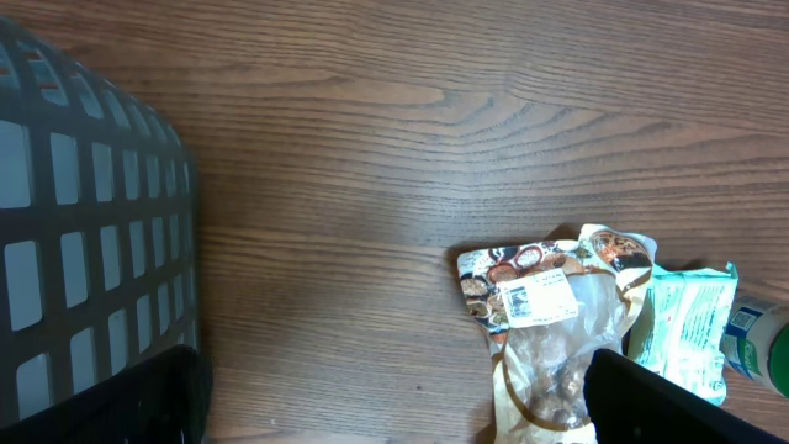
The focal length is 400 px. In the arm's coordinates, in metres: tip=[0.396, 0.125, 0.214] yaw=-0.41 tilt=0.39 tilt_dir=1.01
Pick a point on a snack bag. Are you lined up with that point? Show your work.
Snack bag: at (555, 291)
Spot straight below the gripper: (377, 247)
Offset right in the picture ≈ 0.127 m
Offset up in the picture ≈ -0.027 m
Picture right, in the arm's axes = (cos(yaw), sin(yaw)) = (cos(-0.41), sin(-0.41)) = (0.917, -0.399)
Picture up, in the arm's axes = (-sin(yaw), cos(yaw)) = (0.399, 0.917)
Move = offset right × picture right + offset up × picture up = 0.127 × (0.917, -0.399) + (-0.027) × (0.399, 0.917) = (0.106, -0.075) m
Goal = tip + move = (0.396, 0.125) + (0.106, -0.075) = (0.502, 0.050) m
Length of the move = √(0.106² + (-0.075)²) = 0.130 m
Lined up (within 0.02 m)? 0.130 ≥ 0.02, so no
